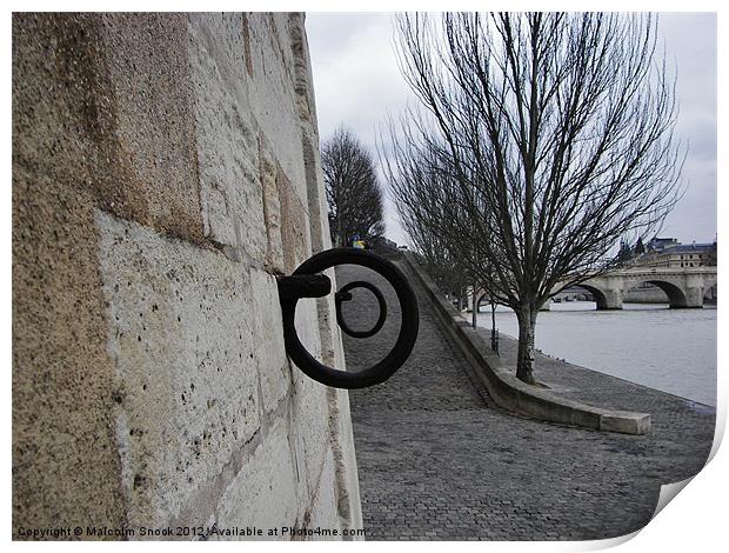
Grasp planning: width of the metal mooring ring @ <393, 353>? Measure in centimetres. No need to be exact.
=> 31 cm.
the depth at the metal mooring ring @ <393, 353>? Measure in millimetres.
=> 2046 mm.
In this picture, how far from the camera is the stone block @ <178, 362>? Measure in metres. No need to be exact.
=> 1.49 m.
